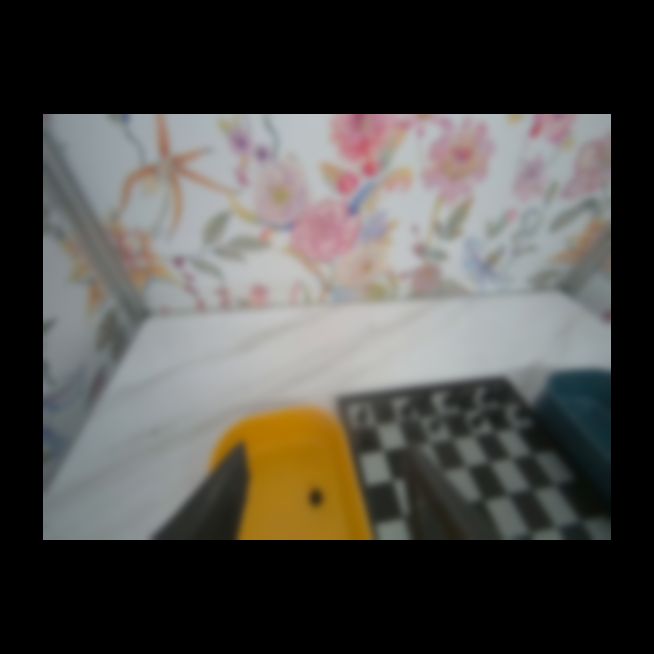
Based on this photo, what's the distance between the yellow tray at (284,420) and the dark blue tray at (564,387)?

~479 mm

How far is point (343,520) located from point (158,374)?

~384 mm

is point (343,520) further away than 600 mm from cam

nope

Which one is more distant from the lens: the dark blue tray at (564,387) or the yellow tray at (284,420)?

the dark blue tray

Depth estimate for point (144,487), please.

~316 mm

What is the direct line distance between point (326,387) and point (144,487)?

~282 mm

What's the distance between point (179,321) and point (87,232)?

~211 mm

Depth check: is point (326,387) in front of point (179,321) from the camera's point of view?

yep

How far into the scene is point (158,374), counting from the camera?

~437 mm

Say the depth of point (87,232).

~432 mm

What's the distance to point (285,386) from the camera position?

~432 mm

